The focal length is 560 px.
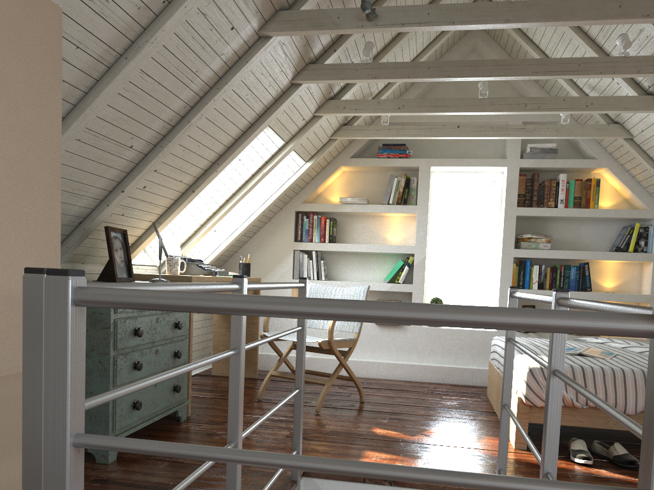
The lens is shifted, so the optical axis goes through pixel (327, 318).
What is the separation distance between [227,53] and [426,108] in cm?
151

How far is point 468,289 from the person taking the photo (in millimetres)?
4964

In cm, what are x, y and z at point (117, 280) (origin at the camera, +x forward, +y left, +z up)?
(261, 97, 17)

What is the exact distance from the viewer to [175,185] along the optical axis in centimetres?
307

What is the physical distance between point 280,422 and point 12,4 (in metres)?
2.30

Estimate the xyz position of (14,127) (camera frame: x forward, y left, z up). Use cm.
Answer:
(141, 78, 48)

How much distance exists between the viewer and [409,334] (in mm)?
4720

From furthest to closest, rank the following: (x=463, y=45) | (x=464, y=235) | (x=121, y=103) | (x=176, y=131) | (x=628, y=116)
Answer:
(x=464, y=235)
(x=463, y=45)
(x=628, y=116)
(x=176, y=131)
(x=121, y=103)

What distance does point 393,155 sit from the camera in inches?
183

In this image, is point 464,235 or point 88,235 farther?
point 464,235

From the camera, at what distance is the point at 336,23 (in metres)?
2.37

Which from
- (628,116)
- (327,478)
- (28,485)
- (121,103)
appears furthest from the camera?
(628,116)

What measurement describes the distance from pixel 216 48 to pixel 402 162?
2561 millimetres

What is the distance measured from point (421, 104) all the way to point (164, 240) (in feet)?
6.29

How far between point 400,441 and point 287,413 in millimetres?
787

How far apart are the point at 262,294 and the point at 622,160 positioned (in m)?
3.05

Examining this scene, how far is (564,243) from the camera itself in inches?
183

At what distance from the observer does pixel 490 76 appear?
9.32 ft

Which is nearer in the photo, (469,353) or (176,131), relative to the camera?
(176,131)

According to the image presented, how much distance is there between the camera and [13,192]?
4.65 ft

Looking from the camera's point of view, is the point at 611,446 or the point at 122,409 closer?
the point at 122,409

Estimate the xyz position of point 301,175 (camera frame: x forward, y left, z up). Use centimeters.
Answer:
(432, 20, 110)

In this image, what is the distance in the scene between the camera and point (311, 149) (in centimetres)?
415
